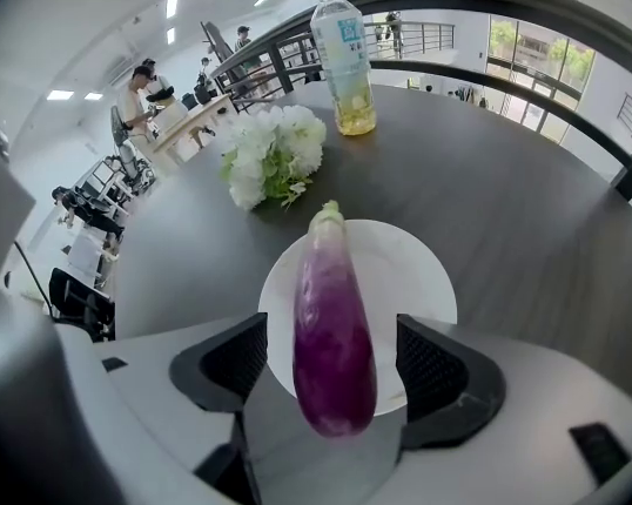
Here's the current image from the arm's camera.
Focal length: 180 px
Where along the depth axis is the round white plate at x=422, y=273, counting from the camera? Give it in millimeters.
127

Tell me: point x=341, y=126 or point x=264, y=160, which is nearer the camera?
point x=264, y=160

Along the viewing direction, how far away is point x=364, y=79? Give it in millimeters.
170

